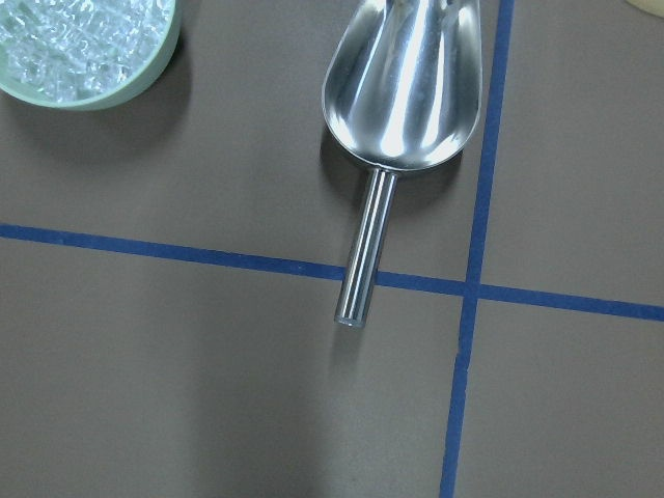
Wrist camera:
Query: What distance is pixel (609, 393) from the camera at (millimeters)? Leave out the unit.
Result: 324
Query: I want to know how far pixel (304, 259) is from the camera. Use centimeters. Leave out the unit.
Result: 33.4
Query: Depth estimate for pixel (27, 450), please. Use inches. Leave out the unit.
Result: 13.2
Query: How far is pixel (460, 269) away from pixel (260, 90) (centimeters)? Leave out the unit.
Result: 18.7
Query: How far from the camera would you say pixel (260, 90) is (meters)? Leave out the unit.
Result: 0.338
